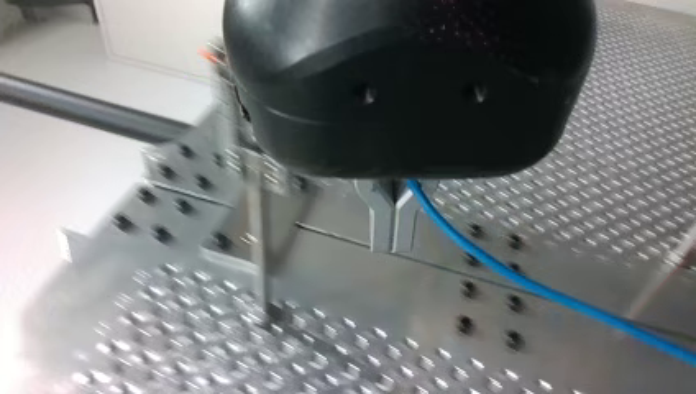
Any idea how far the point at x=598, y=110 is from the point at x=632, y=133 (cm)? Return JSON. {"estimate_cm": 4.7}
Can you tell if the point at x=158, y=261 is closer to the camera than the point at x=608, y=196? Return JSON. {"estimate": true}
What's the distance from my viewpoint to the point at x=135, y=40 (cm)? Return JSON. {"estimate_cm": 174.4}
